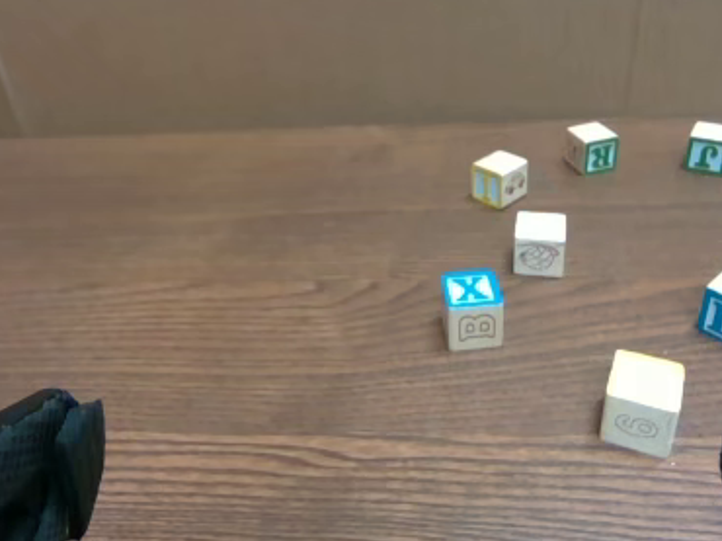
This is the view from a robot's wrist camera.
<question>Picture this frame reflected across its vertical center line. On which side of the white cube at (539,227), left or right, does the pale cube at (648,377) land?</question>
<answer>left</answer>
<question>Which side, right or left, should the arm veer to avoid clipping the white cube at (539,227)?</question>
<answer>left</answer>
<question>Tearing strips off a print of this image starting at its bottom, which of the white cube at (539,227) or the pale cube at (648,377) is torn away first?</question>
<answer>the pale cube</answer>
